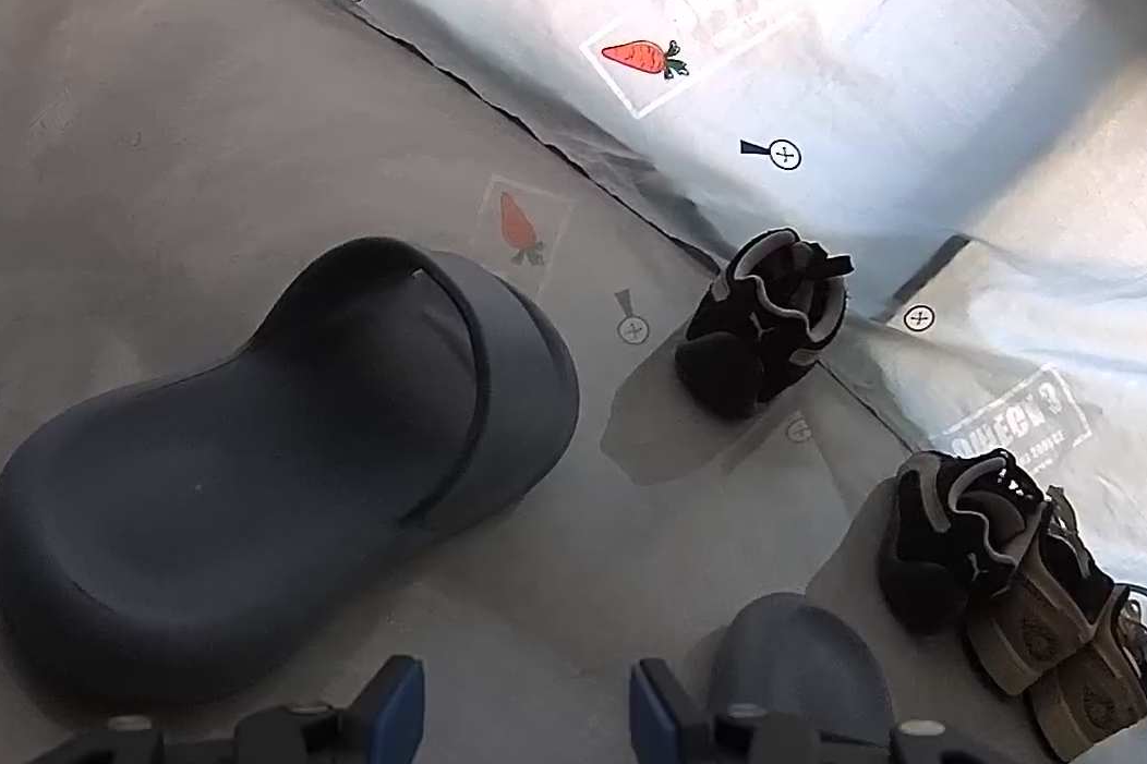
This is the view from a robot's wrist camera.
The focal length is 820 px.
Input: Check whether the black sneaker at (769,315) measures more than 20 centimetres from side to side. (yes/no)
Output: no
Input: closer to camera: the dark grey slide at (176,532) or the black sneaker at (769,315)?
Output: the dark grey slide
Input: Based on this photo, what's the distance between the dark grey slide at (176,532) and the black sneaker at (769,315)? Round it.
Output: 34 centimetres
